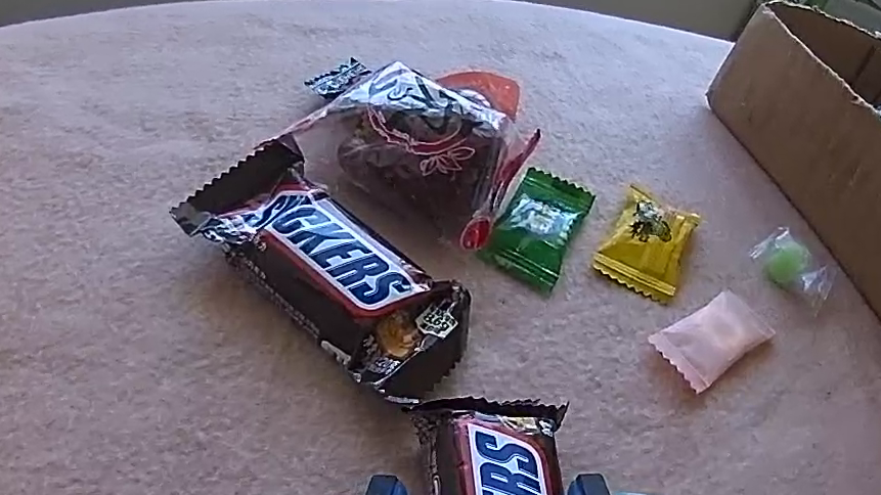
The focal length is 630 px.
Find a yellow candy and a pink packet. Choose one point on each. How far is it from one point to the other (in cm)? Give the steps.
Yellow candy: at (649, 243), depth ≈ 19.5 cm
Pink packet: at (710, 341), depth ≈ 18.0 cm
Gap in the image plane ≈ 3.4 cm
Depth gap = 19.5 - 18.0 = 1.5 cm
Total distance = sqrt(gap in the image plane^2 + depth gap^2) = sqrt(3.4^2 + 1.5^2) = 3.7 cm
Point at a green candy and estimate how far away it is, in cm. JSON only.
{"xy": [538, 228], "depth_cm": 18.8}
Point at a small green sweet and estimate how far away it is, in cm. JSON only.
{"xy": [789, 264], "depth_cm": 20.6}
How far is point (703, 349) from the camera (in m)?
0.178
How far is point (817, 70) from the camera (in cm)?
20.9
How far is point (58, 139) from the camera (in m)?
0.163
